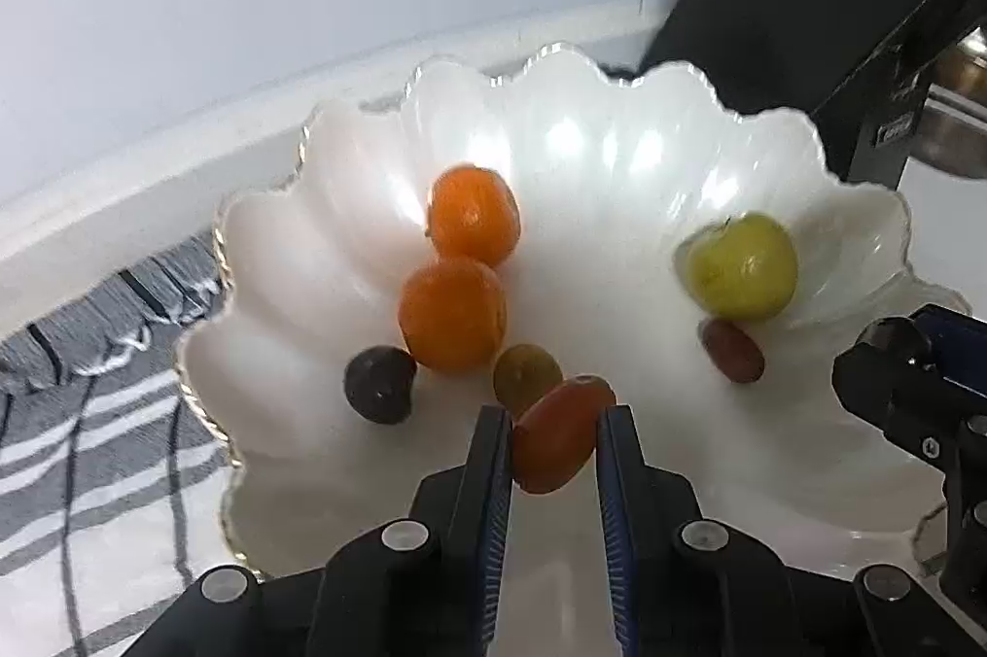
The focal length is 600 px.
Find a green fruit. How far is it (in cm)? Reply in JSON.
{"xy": [741, 262], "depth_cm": 23.5}
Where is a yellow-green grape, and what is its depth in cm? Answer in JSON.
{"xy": [525, 372], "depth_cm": 21.2}
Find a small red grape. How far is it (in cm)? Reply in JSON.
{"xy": [734, 351], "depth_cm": 23.9}
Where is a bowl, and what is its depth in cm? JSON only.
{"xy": [840, 211], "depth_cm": 25.0}
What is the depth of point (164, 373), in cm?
22.6
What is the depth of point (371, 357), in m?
0.209
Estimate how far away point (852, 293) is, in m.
0.240
